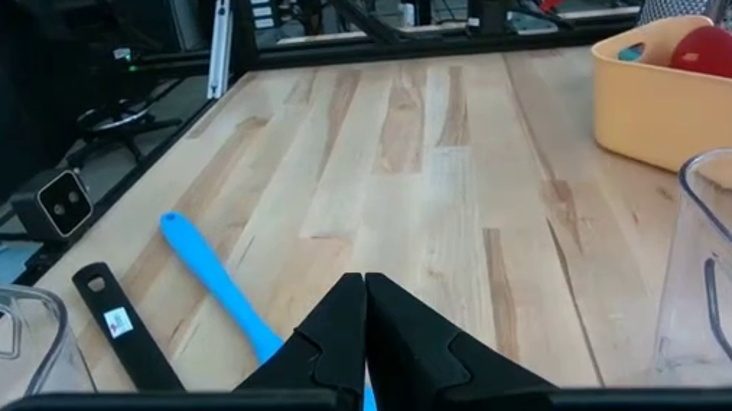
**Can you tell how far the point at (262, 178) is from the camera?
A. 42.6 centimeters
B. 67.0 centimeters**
A. 42.6 centimeters

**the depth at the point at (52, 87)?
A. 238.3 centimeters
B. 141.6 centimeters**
A. 238.3 centimeters

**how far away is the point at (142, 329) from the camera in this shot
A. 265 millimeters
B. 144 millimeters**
A. 265 millimeters

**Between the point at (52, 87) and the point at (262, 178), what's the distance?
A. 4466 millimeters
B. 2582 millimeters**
B. 2582 millimeters

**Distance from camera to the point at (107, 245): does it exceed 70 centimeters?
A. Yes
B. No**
B. No

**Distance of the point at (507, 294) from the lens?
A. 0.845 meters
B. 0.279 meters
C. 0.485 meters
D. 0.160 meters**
B. 0.279 meters

